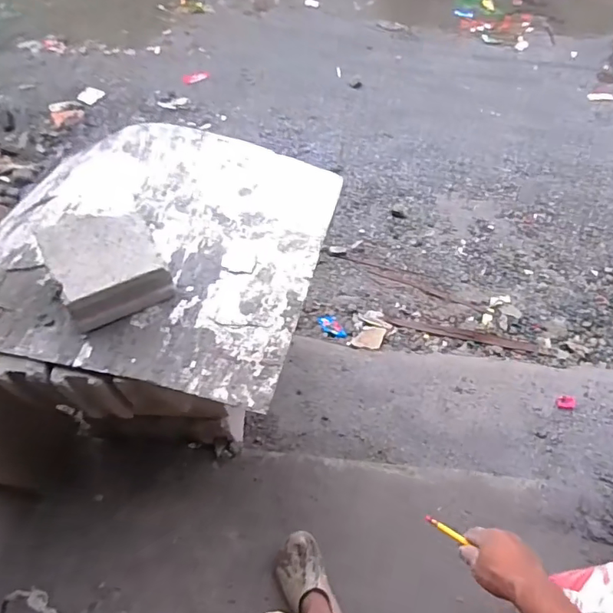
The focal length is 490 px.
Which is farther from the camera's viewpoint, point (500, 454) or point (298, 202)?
point (500, 454)

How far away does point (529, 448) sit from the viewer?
147.6cm

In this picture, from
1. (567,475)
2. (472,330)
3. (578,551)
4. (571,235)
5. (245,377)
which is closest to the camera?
(245,377)

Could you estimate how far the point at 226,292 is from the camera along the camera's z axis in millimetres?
1116

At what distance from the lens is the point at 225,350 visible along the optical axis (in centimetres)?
103.4

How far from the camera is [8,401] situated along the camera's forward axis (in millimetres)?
1339

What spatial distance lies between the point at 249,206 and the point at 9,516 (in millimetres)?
1020

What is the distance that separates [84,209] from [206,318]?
0.436m

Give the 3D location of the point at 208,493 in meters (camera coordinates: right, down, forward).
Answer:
(-0.273, 0.545, 1.424)

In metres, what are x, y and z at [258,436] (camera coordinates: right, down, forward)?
(-0.142, 0.425, 1.578)

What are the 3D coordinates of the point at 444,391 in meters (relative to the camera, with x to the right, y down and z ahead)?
(0.481, 0.295, 1.605)

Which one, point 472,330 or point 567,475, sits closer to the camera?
point 567,475

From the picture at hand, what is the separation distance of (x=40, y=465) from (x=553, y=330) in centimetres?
181.2

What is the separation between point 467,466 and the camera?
1.469 m

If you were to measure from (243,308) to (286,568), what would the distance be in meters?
0.715

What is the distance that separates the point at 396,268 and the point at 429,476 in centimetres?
103.2

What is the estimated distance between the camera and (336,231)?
2.374 metres

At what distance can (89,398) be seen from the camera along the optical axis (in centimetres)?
106.4

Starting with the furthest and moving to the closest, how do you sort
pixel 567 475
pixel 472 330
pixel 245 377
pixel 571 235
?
pixel 571 235, pixel 472 330, pixel 567 475, pixel 245 377

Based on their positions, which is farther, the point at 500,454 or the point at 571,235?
the point at 571,235

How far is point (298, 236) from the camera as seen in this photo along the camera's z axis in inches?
48.66

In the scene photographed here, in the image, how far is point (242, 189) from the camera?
1.309 metres

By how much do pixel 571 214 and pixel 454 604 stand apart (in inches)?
79.94
